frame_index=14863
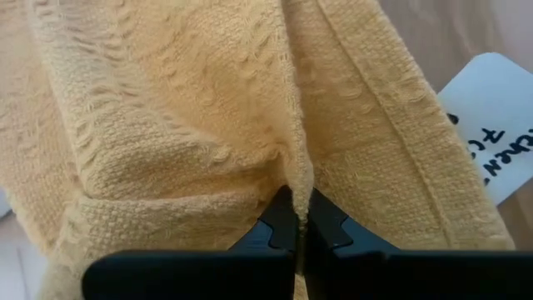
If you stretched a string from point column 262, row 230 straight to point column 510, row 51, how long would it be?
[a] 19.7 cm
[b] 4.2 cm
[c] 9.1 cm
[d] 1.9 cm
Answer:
c
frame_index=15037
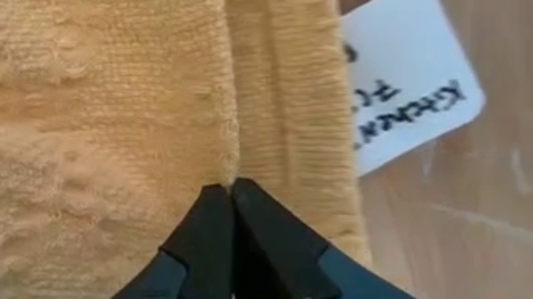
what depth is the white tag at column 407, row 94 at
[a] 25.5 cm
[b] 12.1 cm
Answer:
b
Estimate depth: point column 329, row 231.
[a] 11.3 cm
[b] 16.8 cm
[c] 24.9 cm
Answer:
a
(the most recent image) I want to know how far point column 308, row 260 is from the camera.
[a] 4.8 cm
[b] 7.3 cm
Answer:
b
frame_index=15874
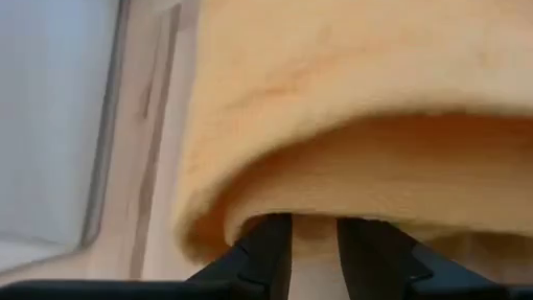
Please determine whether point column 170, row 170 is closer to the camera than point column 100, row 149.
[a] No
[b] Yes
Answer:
b
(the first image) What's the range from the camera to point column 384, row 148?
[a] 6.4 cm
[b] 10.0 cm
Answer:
b
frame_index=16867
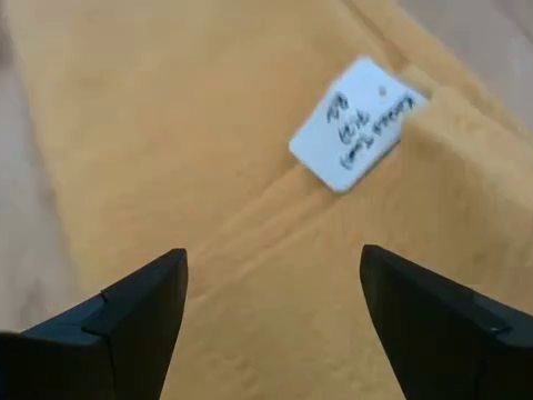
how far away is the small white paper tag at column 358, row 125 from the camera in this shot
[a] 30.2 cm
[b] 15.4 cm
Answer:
b
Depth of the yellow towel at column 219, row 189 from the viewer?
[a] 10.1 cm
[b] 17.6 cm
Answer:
b
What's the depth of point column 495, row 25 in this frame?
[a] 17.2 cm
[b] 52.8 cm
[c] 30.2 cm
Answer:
a
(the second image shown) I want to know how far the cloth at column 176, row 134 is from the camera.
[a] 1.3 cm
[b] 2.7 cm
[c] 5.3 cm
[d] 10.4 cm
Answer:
d
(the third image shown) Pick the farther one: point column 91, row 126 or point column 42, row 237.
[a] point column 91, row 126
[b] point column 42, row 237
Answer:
a
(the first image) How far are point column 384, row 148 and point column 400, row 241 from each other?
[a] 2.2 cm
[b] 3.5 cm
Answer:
b
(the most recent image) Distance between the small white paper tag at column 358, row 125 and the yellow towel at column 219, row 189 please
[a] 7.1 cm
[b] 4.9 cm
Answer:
a
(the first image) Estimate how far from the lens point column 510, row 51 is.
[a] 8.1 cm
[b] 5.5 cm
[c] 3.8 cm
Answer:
a
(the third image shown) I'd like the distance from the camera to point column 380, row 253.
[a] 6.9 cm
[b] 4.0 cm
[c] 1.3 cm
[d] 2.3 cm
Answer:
a
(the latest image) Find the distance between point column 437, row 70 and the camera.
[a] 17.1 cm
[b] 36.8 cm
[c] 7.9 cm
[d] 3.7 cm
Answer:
a
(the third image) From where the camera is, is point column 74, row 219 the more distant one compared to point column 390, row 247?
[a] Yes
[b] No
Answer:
a
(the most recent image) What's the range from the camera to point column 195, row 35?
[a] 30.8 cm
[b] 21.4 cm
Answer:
b
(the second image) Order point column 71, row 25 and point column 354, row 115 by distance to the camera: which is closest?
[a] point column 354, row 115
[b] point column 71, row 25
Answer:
b
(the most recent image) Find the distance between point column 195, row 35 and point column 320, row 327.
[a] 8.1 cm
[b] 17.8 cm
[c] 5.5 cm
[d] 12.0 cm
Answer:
b
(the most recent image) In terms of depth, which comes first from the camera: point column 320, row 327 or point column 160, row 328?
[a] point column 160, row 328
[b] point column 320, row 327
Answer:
a
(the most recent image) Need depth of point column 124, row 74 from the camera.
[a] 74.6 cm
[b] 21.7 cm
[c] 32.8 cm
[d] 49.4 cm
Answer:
b
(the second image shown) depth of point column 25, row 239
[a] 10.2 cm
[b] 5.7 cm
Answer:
a
